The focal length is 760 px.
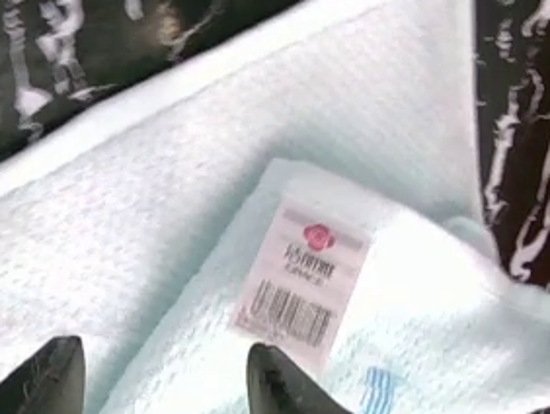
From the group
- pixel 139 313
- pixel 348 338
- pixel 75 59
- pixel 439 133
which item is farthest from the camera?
pixel 439 133

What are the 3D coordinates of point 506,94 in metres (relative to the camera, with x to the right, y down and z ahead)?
(0.091, -0.044, 0.322)

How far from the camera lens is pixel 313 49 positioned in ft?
0.820

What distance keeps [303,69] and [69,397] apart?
0.155 metres

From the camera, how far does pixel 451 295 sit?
288mm

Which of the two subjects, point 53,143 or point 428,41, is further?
point 428,41

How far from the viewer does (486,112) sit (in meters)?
0.318

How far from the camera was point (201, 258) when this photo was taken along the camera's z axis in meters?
0.242

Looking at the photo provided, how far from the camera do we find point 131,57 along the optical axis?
0.215 meters

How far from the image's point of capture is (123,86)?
0.710ft

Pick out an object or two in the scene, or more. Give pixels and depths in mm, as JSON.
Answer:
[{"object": "towel", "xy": [133, 209], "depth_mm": 223}, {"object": "barcode label", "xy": [309, 276], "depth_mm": 243}]

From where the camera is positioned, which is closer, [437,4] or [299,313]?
[299,313]

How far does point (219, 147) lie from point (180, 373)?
7.2cm

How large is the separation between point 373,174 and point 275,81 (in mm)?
58

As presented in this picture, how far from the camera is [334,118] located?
0.261 meters

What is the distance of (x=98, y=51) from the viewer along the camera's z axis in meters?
0.209

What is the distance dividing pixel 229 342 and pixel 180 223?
0.136 ft

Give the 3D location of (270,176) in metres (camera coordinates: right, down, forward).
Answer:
(-0.002, -0.009, 0.247)
